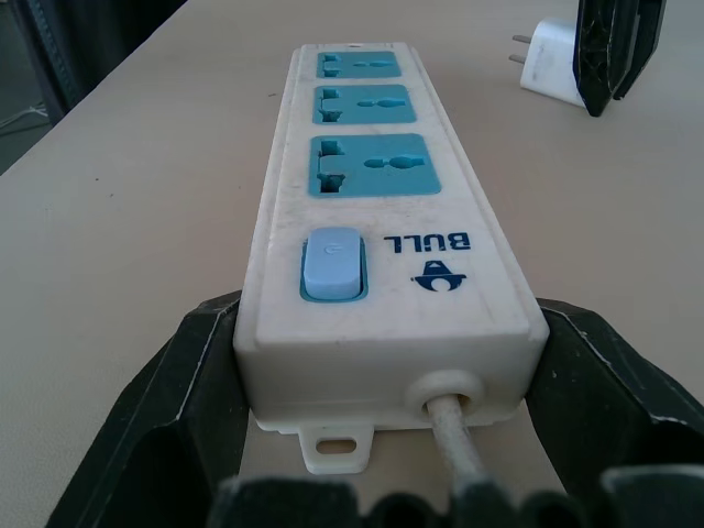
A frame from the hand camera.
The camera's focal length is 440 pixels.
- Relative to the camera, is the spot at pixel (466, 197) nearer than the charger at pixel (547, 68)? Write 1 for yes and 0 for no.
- 1
